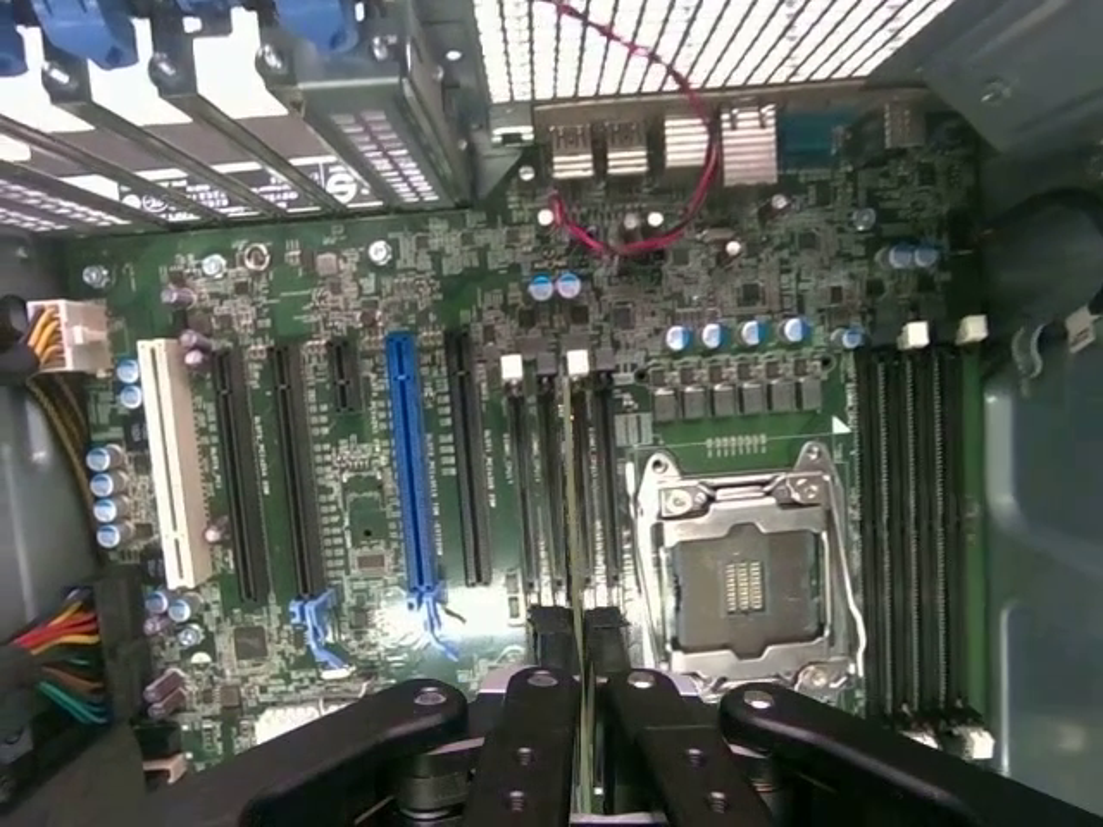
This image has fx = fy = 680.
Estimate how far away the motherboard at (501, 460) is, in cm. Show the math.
Actual span ≈ 31.5 cm
Opposite edges: (95, 491), (977, 425)
Span in the image = √((977 − 95)² + (491 − 425)²) = 884 px
Distance from the camera = focal length × actual span / span in the image = 680 × 31.5 / 884 = 24.2 cm
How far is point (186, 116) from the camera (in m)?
0.141
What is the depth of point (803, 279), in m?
0.241
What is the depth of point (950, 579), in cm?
24.6
